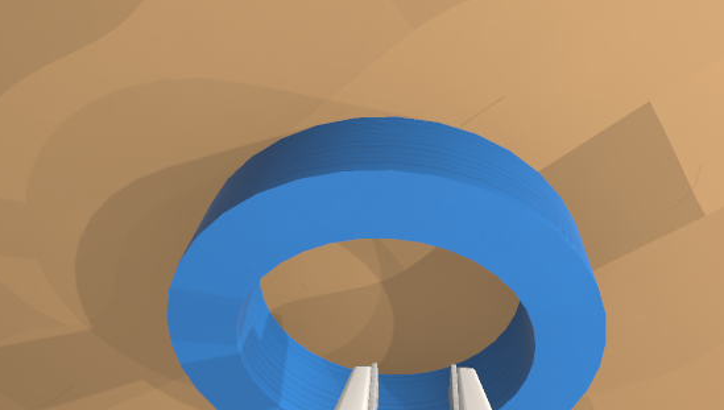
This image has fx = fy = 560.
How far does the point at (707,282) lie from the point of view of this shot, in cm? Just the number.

15.0

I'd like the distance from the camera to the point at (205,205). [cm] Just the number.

15.1

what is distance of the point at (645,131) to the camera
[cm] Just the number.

12.7

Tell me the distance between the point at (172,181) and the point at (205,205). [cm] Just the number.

1.0

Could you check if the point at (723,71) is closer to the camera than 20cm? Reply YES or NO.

YES

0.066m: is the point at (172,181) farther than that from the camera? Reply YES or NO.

YES

